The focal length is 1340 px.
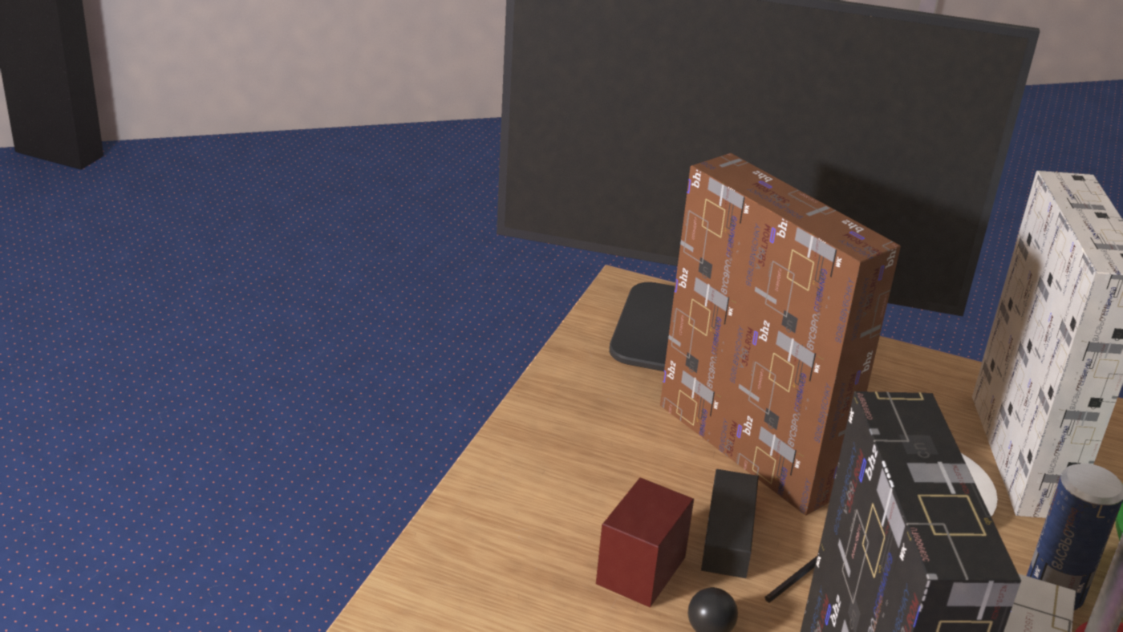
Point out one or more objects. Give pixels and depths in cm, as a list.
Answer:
- ball (712, 611): 111.7 cm
- monitor (766, 99): 136.1 cm

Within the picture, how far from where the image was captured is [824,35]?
1.312 metres

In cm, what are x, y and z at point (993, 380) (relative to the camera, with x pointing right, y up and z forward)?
(45.2, -6.8, 139.7)

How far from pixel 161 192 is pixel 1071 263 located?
2297 millimetres

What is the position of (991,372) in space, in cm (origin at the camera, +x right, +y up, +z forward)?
(45.2, -6.0, 140.7)

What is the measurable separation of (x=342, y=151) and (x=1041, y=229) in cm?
223.3

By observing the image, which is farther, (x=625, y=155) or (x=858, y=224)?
(x=625, y=155)

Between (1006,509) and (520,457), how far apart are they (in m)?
0.480

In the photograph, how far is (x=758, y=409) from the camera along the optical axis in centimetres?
129.0

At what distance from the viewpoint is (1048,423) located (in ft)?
4.066

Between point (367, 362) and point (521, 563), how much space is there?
1372 millimetres

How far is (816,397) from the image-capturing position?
4.005 ft

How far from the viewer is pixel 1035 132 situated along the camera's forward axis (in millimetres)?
3616

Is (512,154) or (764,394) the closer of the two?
(764,394)

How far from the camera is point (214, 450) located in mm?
2287

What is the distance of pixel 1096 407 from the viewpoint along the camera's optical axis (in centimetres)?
122.8

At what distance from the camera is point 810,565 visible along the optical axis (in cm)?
121.5

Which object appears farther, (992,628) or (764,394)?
(764,394)
